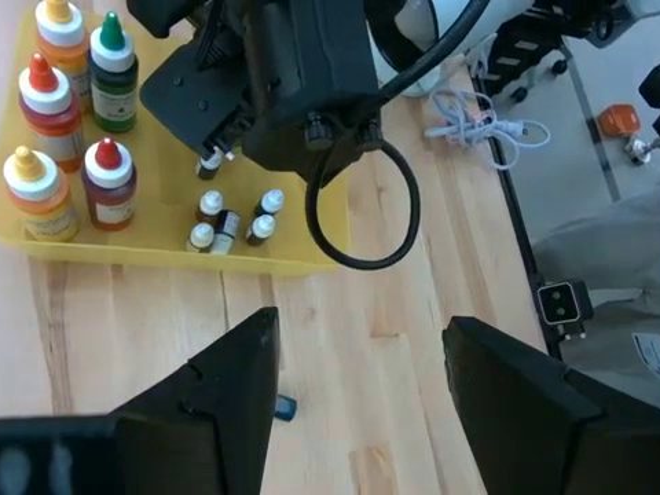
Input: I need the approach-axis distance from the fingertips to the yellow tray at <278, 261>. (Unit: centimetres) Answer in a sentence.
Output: Ignoring sideways offset, the yellow tray is ahead of the fingertips along the gripper's axis by 22.5 centimetres.
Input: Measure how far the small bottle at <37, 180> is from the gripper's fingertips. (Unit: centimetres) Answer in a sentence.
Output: The small bottle at <37, 180> is located 24.2 centimetres from the end effector's fingertips.
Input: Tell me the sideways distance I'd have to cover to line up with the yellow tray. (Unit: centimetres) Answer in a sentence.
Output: With respect to the gripper tips, the lateral displacement of the yellow tray is 4.9 centimetres left.
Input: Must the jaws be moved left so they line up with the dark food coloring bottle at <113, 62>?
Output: yes
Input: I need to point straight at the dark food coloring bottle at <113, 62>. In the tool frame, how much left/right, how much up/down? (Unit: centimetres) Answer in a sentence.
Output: Aligning the claw with the dark food coloring bottle at <113, 62> in gripper coordinates takes 15.8 centimetres left and 7.4 centimetres up.
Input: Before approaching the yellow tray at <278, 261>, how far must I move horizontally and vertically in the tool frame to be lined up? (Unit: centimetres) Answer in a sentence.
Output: The alignment correction needed for the yellow tray at <278, 261> in the tool frame is 4.9 centimetres left and 7.0 centimetres down.
